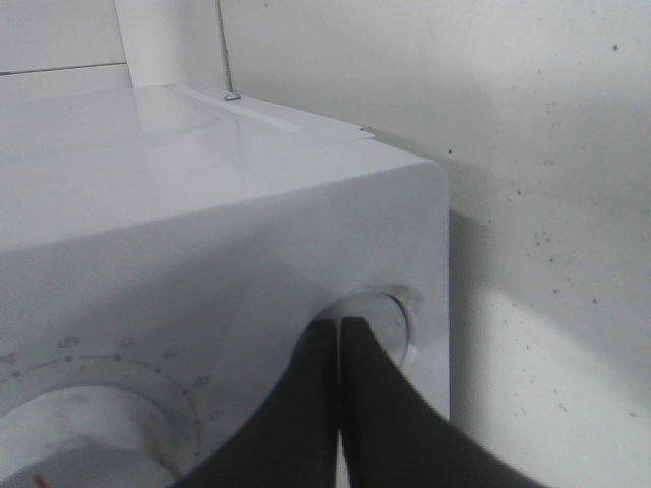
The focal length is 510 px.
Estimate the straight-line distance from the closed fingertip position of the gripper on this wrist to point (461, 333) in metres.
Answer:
0.05

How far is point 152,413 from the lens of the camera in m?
0.10

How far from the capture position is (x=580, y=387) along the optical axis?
0.377ft

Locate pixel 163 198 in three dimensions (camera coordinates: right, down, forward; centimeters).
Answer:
(-3.4, -0.5, 10.6)

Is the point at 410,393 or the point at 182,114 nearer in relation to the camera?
the point at 410,393

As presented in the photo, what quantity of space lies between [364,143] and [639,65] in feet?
0.22

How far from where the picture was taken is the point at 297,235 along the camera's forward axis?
105mm

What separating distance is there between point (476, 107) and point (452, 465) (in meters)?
0.09

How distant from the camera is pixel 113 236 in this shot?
0.298 feet

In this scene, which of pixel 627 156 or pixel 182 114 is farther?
pixel 182 114

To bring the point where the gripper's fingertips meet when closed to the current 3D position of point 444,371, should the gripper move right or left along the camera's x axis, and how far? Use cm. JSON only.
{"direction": "right", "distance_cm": 3.1}

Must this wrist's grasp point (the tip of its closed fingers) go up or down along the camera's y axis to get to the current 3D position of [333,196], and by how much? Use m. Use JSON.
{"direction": "up", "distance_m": 0.037}

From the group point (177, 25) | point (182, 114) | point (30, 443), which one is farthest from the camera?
point (177, 25)

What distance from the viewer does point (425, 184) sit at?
0.12 m

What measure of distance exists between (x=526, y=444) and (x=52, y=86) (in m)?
0.83

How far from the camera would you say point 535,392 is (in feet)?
0.42

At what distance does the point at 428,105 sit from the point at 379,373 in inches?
3.38

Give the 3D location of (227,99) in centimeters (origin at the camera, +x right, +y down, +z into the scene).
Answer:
(-5.0, -6.4, 26.0)

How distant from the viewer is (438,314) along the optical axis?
0.13 m

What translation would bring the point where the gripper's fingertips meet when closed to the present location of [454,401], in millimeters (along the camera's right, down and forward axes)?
(40, 24, 39)

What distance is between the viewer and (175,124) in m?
0.19

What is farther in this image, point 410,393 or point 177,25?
point 177,25

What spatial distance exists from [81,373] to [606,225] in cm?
10.5

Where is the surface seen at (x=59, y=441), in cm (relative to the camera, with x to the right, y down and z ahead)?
(-4.3, 3.5, 8.4)

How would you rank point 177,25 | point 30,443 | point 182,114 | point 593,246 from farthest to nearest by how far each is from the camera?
point 177,25
point 182,114
point 593,246
point 30,443

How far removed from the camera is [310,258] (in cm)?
10.8

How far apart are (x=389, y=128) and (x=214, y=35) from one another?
21.6 cm
